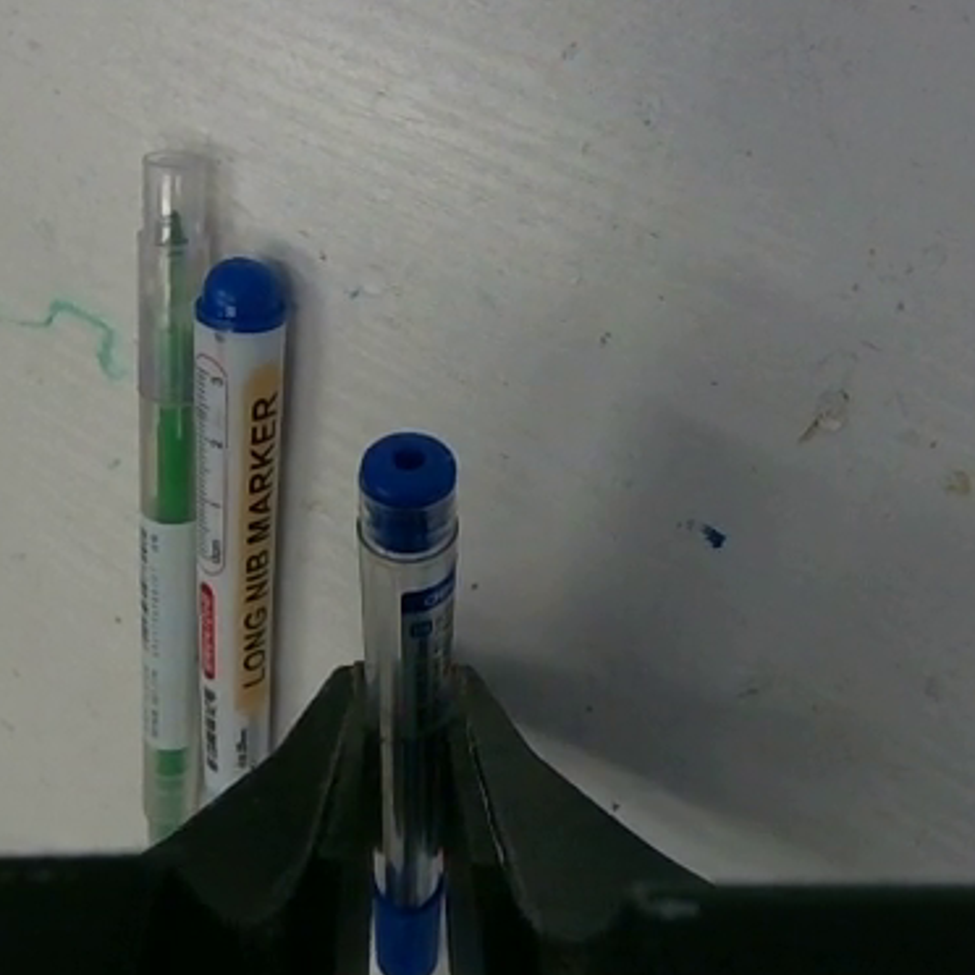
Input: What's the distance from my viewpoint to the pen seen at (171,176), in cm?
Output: 13
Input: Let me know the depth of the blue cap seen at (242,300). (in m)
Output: 0.13
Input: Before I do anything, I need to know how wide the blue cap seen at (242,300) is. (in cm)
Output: 1
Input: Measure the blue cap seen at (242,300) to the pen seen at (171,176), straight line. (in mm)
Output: 18
